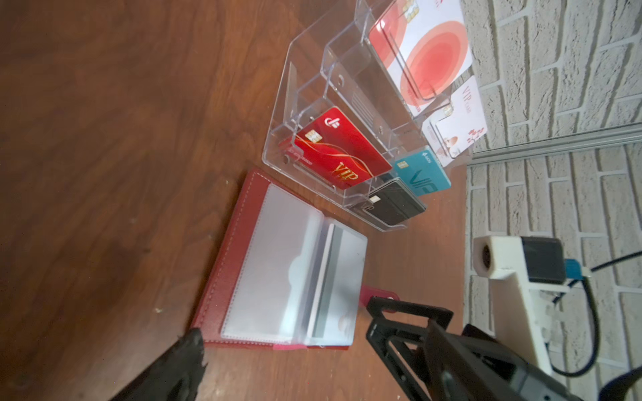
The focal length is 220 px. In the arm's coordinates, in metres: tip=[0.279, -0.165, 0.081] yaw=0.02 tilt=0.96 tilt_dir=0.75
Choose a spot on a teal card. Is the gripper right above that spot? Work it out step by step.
Teal card: at (422, 175)
Going straight down, the gripper lands at: (238, 307)
Offset right in the image: about 0.178 m
Offset up in the image: about 0.098 m
Image right, in the arm's axes = (cos(yaw), sin(yaw)) = (cos(0.02), sin(0.02)) = (1.000, 0.020)
Image up, in the arm's axes = (-sin(yaw), cos(yaw)) = (-0.020, 1.000)
Move = offset right * image right + offset up * image up = 0.178 * (1.000, 0.020) + 0.098 * (-0.020, 1.000) = (0.176, 0.102) m
Goal = tip + move = (0.279, -0.165) + (0.176, 0.102) = (0.455, -0.063) m
Distance to move = sqrt(0.176^2 + 0.102^2) = 0.203 m
Lined up (within 0.02 m)? 0.203 >= 0.02, so no
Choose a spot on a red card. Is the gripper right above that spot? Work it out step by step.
Red card: at (337, 153)
Going straight down, the gripper lands at: (238, 307)
Offset right in the image: about 0.066 m
Offset up in the image: about 0.101 m
Image right, in the arm's axes = (cos(yaw), sin(yaw)) = (cos(0.02), sin(0.02)) = (1.000, 0.020)
Image up, in the arm's axes = (-sin(yaw), cos(yaw)) = (-0.020, 1.000)
Move = offset right * image right + offset up * image up = 0.066 * (1.000, 0.020) + 0.101 * (-0.020, 1.000) = (0.064, 0.102) m
Goal = tip + move = (0.279, -0.165) + (0.064, 0.102) = (0.343, -0.063) m
Distance to move = sqrt(0.064^2 + 0.102^2) = 0.120 m
Lined up (within 0.02 m)? 0.120 >= 0.02, so no
